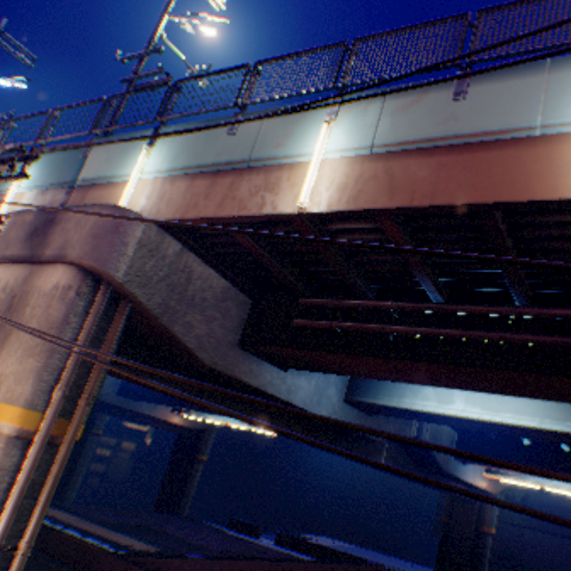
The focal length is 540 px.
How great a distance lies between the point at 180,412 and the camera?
149 ft

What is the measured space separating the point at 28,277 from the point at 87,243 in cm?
179

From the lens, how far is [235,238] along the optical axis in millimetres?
12351

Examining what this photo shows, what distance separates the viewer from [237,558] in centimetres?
2510

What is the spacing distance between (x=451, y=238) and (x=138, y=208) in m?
6.97

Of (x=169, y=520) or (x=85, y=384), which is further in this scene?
(x=169, y=520)

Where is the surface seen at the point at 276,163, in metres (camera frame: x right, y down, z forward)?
(-0.11, -2.32, 10.61)

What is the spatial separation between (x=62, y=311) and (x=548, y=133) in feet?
30.3

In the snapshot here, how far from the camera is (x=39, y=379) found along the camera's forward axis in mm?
10831

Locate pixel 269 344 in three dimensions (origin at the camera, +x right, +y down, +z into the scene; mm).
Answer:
(-312, 1420, 13423)

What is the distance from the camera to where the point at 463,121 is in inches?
330

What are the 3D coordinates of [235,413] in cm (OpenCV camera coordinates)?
(-34, 94, 407)

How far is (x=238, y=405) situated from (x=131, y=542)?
677 inches

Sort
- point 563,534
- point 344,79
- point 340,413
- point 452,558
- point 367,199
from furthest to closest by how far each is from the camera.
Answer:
1. point 563,534
2. point 452,558
3. point 340,413
4. point 344,79
5. point 367,199

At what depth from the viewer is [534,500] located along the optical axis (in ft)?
134

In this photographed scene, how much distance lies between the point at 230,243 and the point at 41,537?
16.7 meters

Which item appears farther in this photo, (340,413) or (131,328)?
(340,413)

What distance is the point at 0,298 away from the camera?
1258 centimetres

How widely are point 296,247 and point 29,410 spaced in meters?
5.79

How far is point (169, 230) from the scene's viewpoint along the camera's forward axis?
12.3 metres

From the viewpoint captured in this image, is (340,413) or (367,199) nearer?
(367,199)

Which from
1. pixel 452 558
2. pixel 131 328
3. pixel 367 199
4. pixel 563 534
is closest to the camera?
pixel 367 199

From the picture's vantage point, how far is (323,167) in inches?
387
